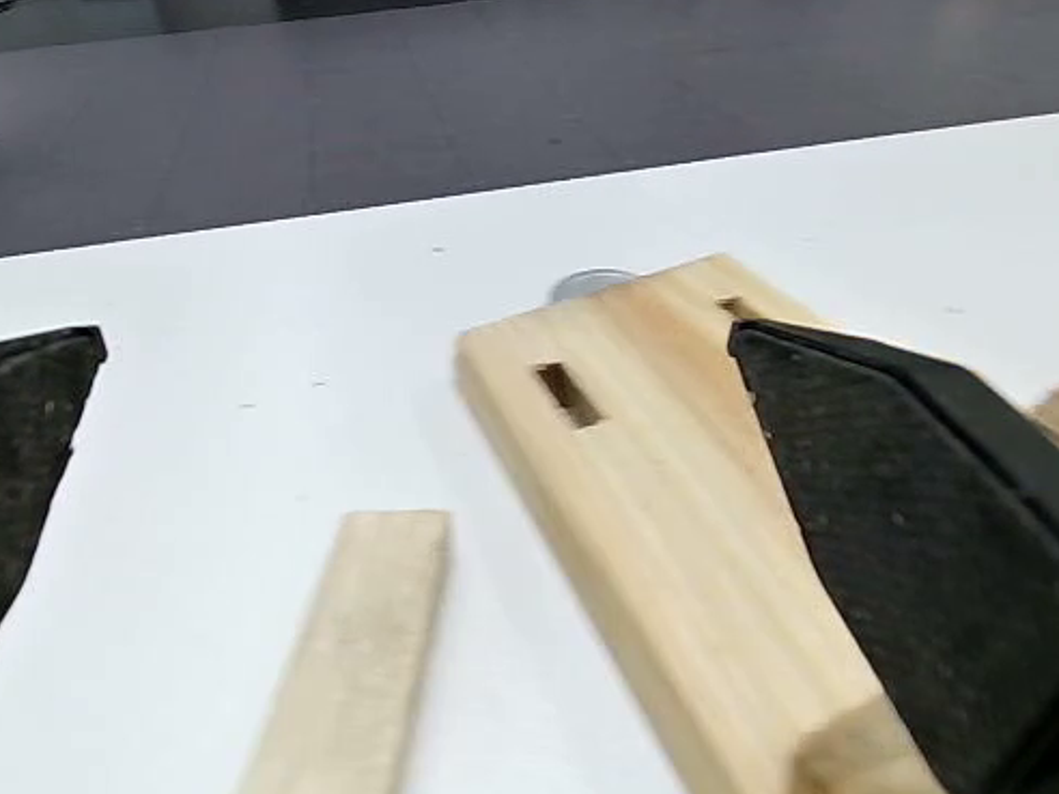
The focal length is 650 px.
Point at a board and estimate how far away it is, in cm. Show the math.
Pixel: (341, 726)
Opposite edges: (294, 655), (420, 682)
Apparent size = sqrt((420 - 294)^2 + (682 - 655)^2) = 129 px
Physical size ≈ 3.8 cm
Distance = focal length * physical size / apparent size = 650 * 3.8 / 129 = 19.1 cm
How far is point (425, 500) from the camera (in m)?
0.258
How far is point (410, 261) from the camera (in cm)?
40.9
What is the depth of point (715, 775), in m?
0.159
